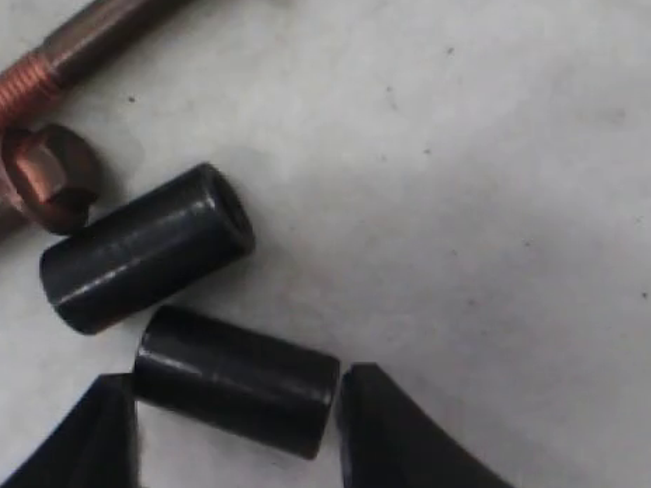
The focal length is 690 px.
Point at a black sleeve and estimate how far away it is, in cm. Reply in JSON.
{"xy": [233, 380], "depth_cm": 11.8}
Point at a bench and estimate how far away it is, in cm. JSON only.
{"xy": [511, 112], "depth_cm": 11.7}
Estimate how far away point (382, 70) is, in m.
0.117
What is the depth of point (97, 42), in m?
0.115
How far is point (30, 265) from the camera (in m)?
0.132
